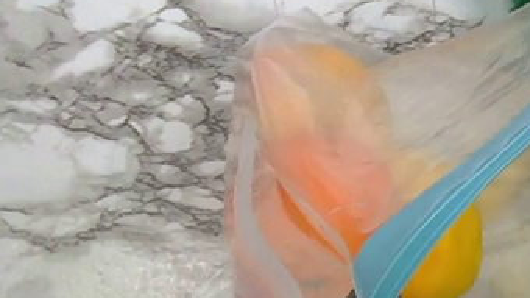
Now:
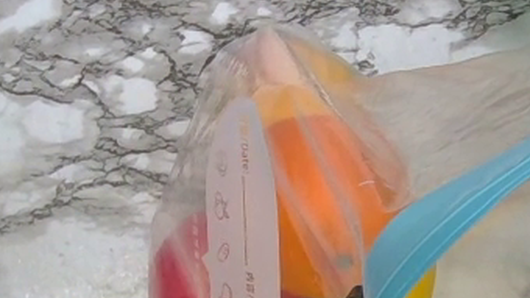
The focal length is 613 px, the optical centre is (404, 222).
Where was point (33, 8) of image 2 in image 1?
[90, 55]
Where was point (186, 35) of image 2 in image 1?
[220, 84]
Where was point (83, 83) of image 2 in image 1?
[128, 123]
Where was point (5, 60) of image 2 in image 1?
[63, 99]
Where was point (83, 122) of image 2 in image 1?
[126, 157]
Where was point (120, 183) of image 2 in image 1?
[156, 213]
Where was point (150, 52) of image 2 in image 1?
[188, 98]
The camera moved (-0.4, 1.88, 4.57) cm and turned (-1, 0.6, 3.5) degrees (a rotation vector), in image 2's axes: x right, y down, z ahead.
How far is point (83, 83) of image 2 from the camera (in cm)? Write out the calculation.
Match in image 1: (128, 123)
Lens distortion: small
Without the rotation = (128, 123) rotated by (1, -0.6, -3.5) degrees = (114, 129)
Parallax in y = 129 - 83 = 46 px
Pixels from centre = 129 - 222 = -93 px
Depth = (focal length * move down - pixels from centre * move ahead) / parallax = (613 * 1.88 - (-93) * 4.57) / 46 = (1152.44 - (-425.01)) / 46 = 1577.45 / 46 = 34.3 cm
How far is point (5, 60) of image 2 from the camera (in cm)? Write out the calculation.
Match in image 1: (63, 99)
Lens distortion: too large to triangulate
Estimated depth: about 32.9 cm
